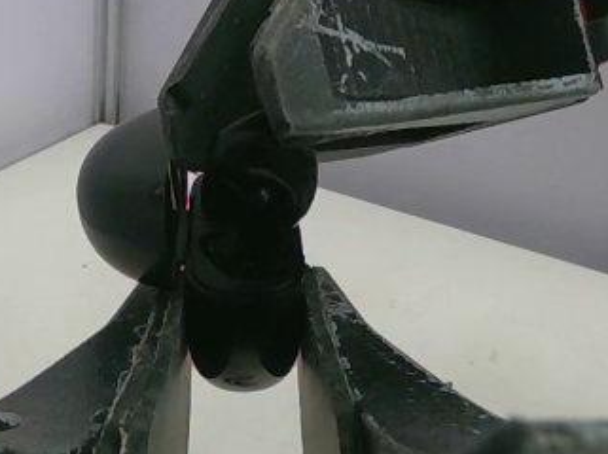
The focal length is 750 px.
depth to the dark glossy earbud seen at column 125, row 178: 12.4 cm.
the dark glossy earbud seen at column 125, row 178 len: 2.8 cm.
